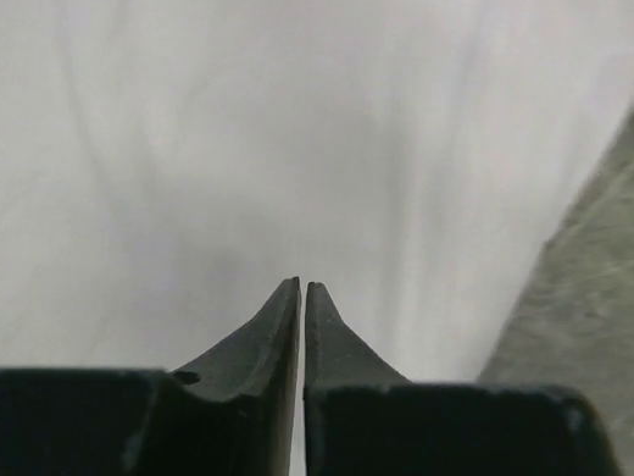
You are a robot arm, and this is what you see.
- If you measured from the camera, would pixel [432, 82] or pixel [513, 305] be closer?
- pixel [432, 82]
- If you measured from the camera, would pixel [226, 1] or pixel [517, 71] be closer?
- pixel [226, 1]
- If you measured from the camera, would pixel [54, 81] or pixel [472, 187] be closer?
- pixel [54, 81]
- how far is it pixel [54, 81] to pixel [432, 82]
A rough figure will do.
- That's roughly 215 millimetres.
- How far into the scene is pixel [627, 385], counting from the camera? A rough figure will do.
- 463 millimetres, roughly.
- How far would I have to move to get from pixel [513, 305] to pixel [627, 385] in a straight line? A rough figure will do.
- About 196 millimetres.
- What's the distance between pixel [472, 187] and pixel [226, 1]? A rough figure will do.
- I'd say 198 millimetres.
